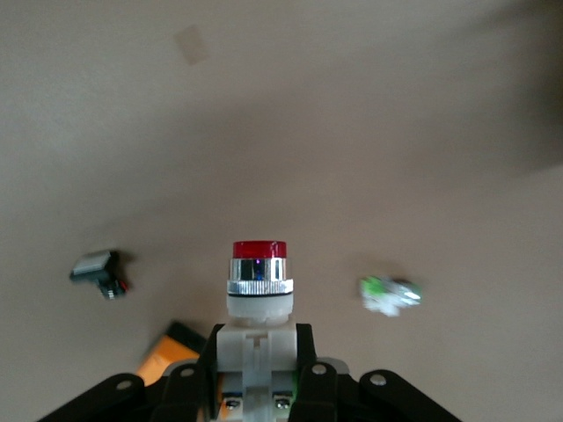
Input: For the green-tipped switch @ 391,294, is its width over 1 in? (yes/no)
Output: Yes.
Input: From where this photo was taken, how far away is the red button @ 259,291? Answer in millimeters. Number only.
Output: 140
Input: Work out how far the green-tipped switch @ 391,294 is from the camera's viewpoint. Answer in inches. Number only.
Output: 15.5
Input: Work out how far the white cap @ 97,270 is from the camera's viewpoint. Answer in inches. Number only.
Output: 15.4
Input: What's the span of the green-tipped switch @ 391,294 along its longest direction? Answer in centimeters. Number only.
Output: 7.0
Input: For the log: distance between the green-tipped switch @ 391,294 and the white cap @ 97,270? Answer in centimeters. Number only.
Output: 34.1
